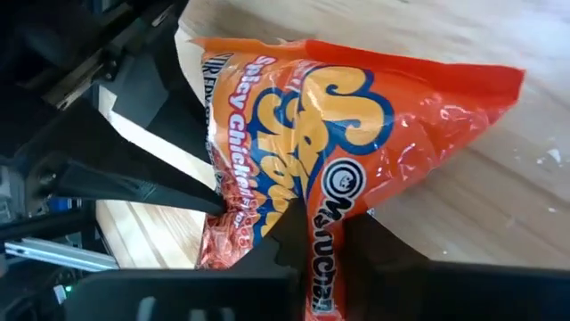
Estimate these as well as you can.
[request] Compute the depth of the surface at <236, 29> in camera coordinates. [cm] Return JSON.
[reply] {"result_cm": 16.6}
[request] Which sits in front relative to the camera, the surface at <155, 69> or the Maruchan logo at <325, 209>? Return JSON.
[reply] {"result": "Maruchan logo at <325, 209>"}
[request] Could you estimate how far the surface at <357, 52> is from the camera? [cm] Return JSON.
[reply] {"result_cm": 9.6}
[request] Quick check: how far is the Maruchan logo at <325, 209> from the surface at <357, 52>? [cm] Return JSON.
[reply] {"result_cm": 5.4}
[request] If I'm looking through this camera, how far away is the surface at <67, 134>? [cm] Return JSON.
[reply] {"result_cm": 9.2}
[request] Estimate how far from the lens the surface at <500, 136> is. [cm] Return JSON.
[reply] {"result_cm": 9.0}
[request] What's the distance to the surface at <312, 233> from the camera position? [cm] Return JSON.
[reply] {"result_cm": 8.7}
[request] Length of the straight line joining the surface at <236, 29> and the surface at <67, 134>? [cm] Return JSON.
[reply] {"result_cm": 10.9}
